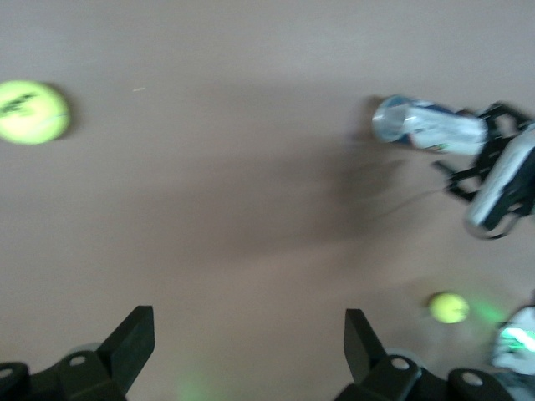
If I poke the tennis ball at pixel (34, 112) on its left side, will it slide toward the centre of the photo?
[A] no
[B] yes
B
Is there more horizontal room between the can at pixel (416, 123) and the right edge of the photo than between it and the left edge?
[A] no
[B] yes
A
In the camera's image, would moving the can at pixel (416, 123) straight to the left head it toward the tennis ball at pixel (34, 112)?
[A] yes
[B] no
A
